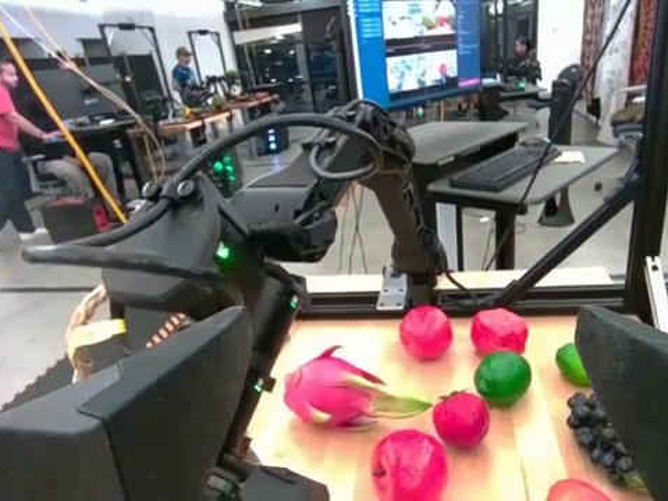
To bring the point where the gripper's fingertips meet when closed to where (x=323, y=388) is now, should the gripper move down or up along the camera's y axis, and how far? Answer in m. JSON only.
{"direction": "down", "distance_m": 0.151}

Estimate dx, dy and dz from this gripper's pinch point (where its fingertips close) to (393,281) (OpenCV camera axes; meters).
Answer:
(0.100, 0.043, 0.788)

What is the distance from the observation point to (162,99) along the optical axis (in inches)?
203.11

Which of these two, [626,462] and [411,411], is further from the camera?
[411,411]

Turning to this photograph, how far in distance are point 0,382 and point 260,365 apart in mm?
2787

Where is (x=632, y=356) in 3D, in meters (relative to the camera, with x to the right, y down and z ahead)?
(0.057, 0.020, 0.081)

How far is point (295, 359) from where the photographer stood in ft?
2.48

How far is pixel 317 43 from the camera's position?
5.60 m

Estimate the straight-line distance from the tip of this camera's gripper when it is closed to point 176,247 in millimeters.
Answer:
178

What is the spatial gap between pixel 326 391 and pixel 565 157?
1.25 meters

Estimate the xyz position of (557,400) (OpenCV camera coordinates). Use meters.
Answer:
(0.297, 0.199, 0.571)

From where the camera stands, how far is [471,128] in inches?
67.31

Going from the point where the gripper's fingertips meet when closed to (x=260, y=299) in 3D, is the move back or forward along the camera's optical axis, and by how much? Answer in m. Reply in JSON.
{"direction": "forward", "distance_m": 0.198}

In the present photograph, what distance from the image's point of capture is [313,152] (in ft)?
1.36

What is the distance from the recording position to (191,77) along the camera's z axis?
5.59m

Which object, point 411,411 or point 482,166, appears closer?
point 411,411

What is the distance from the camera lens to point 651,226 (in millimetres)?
650

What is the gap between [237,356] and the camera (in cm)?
10.0

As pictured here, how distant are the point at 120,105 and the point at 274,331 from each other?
4.76 metres

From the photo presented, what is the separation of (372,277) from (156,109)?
475.9cm

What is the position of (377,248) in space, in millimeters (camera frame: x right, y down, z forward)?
(326, -15, 3298)

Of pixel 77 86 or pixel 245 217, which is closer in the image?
pixel 245 217

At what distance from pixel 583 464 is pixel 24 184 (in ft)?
16.63

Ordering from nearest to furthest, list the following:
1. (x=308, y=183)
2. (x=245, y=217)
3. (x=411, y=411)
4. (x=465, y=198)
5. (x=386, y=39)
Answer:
(x=245, y=217) → (x=308, y=183) → (x=411, y=411) → (x=465, y=198) → (x=386, y=39)

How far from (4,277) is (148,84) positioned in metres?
2.49

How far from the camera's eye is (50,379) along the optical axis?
239.5cm

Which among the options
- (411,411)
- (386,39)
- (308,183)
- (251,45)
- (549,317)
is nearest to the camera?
(308,183)
